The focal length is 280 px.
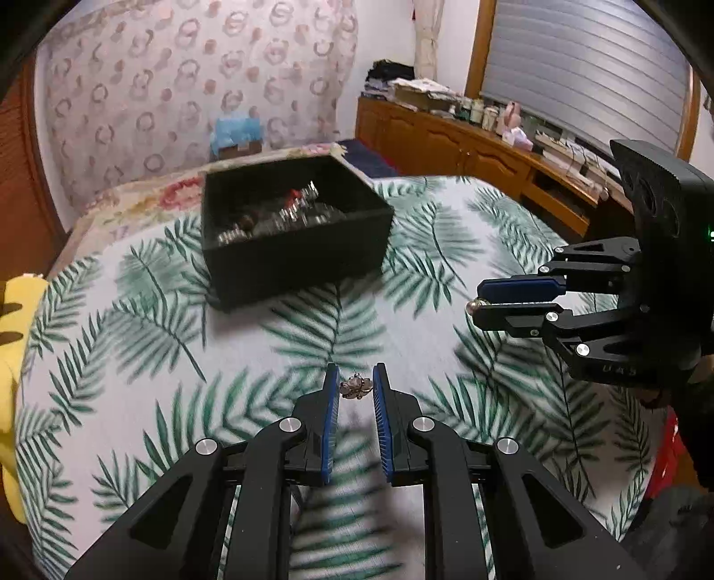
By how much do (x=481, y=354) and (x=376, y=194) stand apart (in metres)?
0.137

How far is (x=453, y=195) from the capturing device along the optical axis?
343 mm

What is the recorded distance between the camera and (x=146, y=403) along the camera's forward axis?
4.82 inches

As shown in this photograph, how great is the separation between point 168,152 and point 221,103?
1.621ft

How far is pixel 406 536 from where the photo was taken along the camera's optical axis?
9.7 cm

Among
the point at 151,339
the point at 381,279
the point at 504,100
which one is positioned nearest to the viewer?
the point at 151,339

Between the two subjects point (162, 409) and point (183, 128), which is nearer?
point (162, 409)

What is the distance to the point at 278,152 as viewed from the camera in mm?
1164

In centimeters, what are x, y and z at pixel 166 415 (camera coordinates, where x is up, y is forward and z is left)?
(-6.5, 12.1, 11.0)

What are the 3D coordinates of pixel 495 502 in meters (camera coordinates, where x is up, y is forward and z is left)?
(-0.054, 0.053, -0.038)

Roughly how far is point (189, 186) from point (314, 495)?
46.17 inches

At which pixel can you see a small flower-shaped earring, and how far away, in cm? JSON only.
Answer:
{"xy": [355, 386], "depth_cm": 12.7}

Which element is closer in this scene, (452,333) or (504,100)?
(452,333)

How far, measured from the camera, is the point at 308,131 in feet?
5.824

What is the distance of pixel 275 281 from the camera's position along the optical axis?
0.583 ft

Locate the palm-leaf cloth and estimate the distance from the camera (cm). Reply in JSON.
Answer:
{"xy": [133, 401], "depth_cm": 12.1}

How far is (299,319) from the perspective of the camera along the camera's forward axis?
0.589 ft

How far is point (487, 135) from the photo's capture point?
3.835 feet

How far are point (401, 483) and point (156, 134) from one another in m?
2.112
